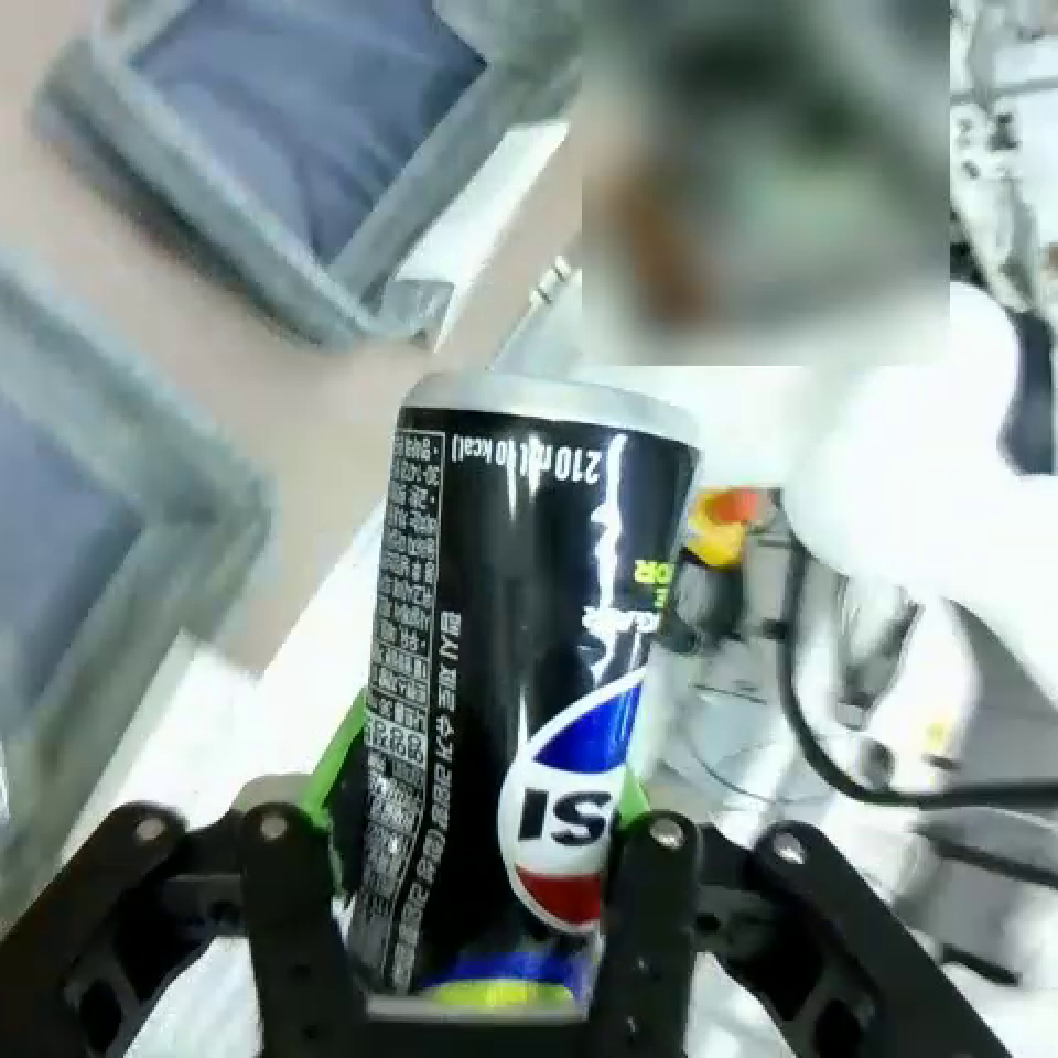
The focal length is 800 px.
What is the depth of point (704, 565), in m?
0.823
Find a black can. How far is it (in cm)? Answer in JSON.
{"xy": [538, 494], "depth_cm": 10.3}
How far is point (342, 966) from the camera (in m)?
0.083
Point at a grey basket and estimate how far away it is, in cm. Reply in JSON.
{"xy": [338, 296], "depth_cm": 35.6}
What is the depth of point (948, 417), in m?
0.400
